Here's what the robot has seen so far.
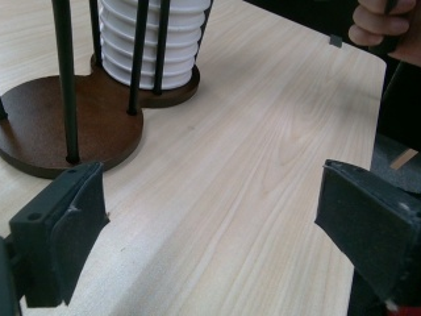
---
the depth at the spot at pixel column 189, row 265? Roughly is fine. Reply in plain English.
6 inches from the camera.
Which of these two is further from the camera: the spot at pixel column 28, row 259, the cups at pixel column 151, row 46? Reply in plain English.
The cups at pixel column 151, row 46 are the more distant one.
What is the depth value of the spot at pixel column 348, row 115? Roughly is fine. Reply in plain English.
The depth is 13 inches.
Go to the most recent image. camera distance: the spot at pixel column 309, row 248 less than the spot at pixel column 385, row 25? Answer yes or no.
yes
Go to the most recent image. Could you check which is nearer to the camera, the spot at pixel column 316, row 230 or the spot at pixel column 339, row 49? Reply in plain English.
The spot at pixel column 316, row 230, it seems.
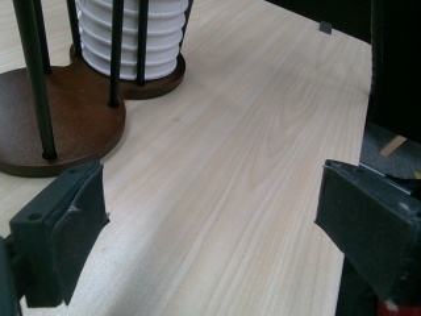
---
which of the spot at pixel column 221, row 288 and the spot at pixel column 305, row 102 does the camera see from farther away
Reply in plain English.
The spot at pixel column 305, row 102 sits farther back.
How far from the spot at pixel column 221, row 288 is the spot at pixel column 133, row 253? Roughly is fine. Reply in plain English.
It's about 2 inches.
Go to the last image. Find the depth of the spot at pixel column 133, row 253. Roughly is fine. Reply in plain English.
Estimated at 6 inches.
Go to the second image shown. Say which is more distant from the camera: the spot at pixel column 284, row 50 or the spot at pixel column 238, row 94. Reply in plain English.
I think the spot at pixel column 284, row 50.
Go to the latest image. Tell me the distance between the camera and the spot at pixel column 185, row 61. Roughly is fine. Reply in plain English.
About 12 inches from the camera.
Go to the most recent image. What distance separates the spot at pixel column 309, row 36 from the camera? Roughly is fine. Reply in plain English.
Maybe 18 inches.
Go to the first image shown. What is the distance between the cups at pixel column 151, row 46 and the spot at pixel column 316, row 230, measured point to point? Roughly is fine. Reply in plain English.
Just about 7 inches.
